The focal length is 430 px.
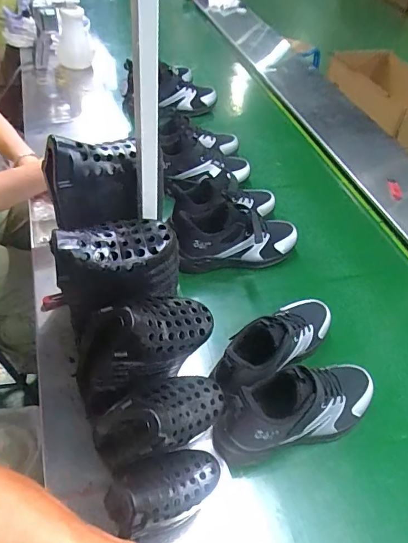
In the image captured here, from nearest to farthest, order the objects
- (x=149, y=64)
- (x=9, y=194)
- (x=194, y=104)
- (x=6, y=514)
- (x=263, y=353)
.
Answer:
(x=6, y=514) < (x=149, y=64) < (x=263, y=353) < (x=9, y=194) < (x=194, y=104)

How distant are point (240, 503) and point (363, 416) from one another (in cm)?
24.1

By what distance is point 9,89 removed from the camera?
176.3 cm

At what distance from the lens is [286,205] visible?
103.0 centimetres

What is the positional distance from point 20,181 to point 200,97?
679mm

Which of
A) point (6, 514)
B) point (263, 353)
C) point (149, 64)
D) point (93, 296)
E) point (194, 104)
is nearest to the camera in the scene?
point (6, 514)

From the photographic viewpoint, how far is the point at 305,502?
0.57 meters

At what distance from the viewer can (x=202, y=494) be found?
48.0cm

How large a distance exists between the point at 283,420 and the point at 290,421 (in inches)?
0.41

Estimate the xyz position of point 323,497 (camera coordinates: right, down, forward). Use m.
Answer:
(0.167, 0.316, 0.581)

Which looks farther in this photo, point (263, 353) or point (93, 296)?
point (263, 353)

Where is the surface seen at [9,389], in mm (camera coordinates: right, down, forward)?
(-616, 373, 1359)

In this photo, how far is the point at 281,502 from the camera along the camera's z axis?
1.869 feet

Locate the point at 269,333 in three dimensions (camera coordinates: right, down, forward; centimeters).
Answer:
(9.7, 9.1, 62.5)

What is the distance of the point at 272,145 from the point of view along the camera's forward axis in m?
1.18

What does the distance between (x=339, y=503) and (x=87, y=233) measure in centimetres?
49.4

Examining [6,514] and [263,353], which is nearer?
[6,514]

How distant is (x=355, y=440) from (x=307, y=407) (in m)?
0.14

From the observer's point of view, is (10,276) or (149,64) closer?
(149,64)

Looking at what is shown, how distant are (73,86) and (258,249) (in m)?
0.92

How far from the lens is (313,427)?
592 millimetres

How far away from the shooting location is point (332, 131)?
53.46 inches

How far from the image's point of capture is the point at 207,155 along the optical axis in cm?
100.2
